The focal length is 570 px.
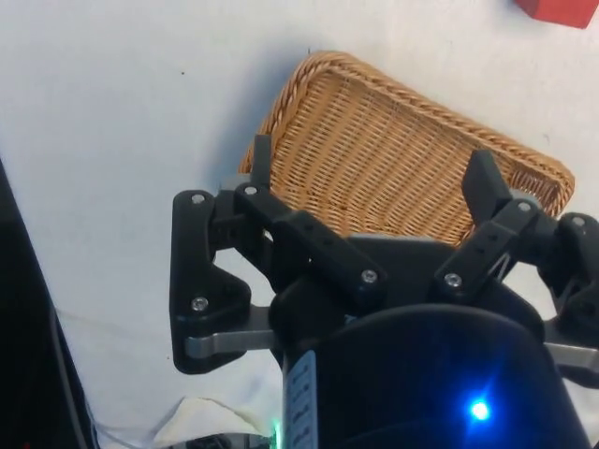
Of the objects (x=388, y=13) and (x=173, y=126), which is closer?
(x=388, y=13)

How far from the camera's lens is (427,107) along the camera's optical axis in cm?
47.4

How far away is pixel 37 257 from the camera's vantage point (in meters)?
0.640

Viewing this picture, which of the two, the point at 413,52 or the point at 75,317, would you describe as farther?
the point at 75,317

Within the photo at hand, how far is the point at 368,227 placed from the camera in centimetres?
61.2

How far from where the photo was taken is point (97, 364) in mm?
762

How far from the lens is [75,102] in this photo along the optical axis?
20.62 inches

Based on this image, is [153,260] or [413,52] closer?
[413,52]

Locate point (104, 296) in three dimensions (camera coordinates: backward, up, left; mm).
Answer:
(-682, -73, 235)

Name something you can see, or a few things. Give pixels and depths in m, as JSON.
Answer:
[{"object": "basket", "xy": [403, 159], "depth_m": 0.565}]

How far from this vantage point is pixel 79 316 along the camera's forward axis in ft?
2.303

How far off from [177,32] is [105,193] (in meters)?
0.191

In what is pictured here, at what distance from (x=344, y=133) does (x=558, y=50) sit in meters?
0.202

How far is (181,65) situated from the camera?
50.6 centimetres

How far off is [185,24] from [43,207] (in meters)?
0.252

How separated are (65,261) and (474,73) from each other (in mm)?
473

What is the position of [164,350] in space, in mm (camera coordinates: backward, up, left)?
(-752, -152, 180)

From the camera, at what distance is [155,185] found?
585 millimetres
